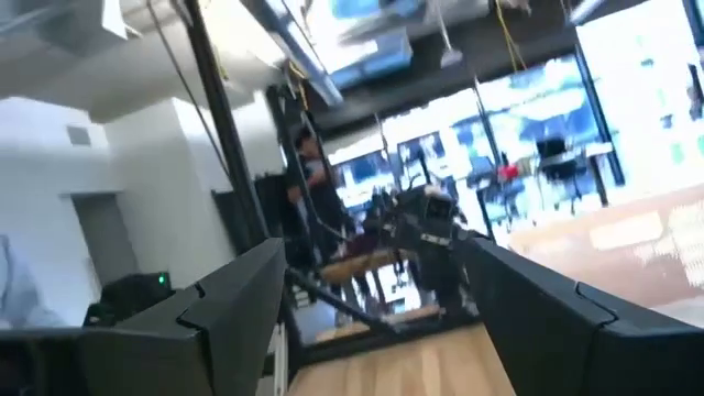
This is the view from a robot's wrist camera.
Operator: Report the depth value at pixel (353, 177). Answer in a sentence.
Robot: The range from the camera to pixel (353, 177) is 435.0cm.
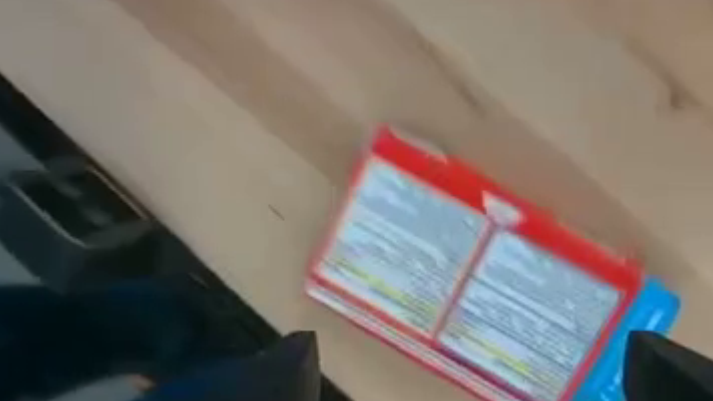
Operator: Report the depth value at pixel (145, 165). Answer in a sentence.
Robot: The range from the camera to pixel (145, 165) is 30.9cm.
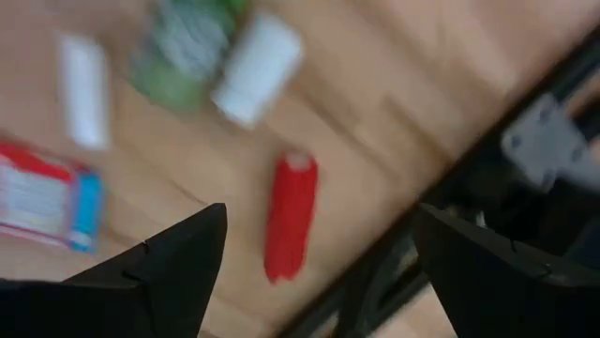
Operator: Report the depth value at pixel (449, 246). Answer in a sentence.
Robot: The range from the camera to pixel (449, 246) is 8.6cm.
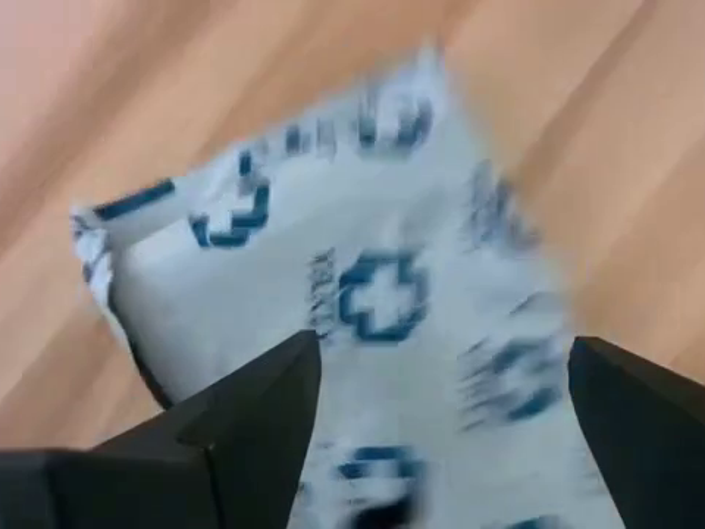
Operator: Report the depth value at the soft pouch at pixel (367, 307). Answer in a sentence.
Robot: The range from the camera to the soft pouch at pixel (367, 307) is 16.0cm.
